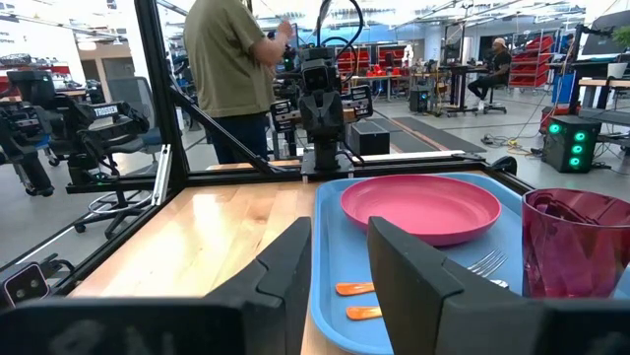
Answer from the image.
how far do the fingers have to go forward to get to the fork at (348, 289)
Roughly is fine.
Roughly 20 centimetres.

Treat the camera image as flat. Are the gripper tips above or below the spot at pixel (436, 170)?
Below.

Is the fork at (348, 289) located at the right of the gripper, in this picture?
Yes.

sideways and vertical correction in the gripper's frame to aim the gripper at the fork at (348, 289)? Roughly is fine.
Right 3 centimetres and down 19 centimetres.

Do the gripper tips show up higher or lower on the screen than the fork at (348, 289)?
Higher.

